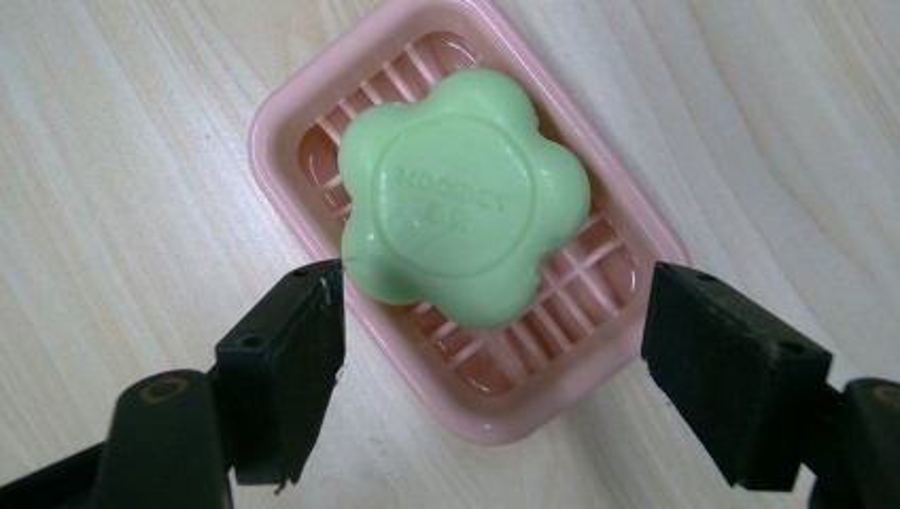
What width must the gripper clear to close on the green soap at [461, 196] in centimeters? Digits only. 5.8
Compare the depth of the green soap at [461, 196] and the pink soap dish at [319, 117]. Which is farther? pink soap dish
